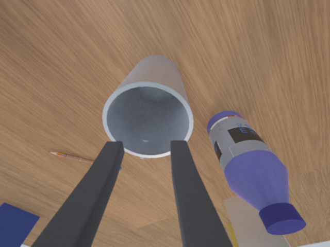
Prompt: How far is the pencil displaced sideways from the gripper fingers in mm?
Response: left: 167 mm

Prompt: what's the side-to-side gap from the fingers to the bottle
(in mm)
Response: right: 99 mm

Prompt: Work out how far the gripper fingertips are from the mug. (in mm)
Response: 115 mm

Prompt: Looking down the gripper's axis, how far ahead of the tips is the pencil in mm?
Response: 138 mm

